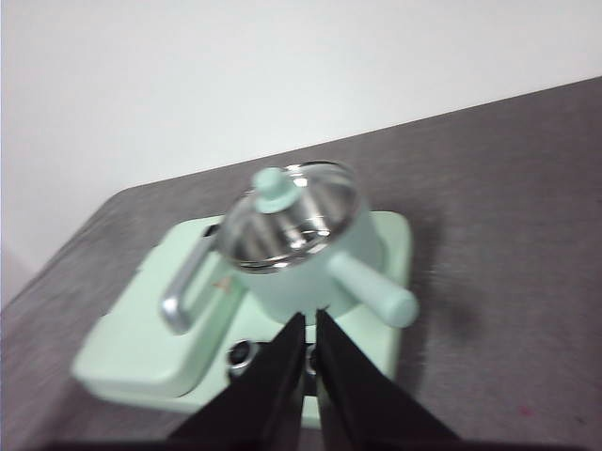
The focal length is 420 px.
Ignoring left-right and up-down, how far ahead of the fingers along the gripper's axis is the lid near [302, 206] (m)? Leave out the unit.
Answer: 0.300
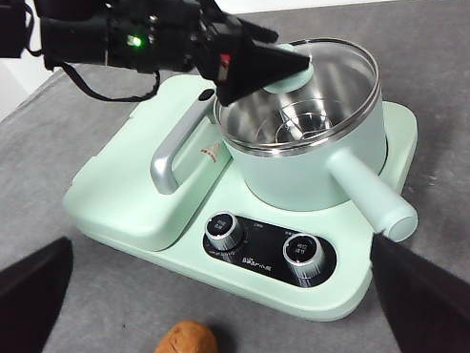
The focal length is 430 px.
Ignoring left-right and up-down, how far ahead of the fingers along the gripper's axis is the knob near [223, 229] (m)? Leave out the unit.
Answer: 0.249
